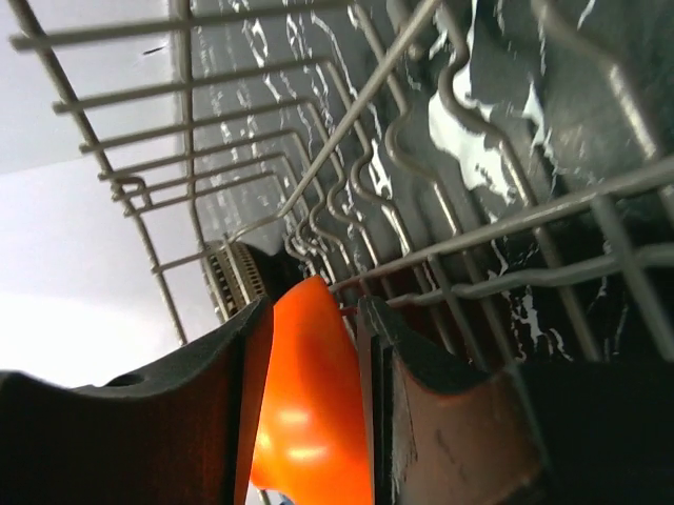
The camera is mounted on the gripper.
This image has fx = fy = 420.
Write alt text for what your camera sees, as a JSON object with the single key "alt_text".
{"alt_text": "Close-up of a gripper's dark fingers around a smooth orange object beside a wire rack, with a dark, white-streaked surface behind the wires."}
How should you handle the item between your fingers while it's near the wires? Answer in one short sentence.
Keep a steady grip and move it slowly so it doesn't snag on the wires.
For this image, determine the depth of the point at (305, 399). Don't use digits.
Fifteen centimetres
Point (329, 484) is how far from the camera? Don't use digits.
Fourteen centimetres
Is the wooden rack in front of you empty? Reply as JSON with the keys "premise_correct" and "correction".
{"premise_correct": false, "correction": "The rack isn't wooden; it is made of thin wires."}
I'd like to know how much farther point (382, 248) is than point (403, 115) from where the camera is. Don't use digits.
Five centimetres
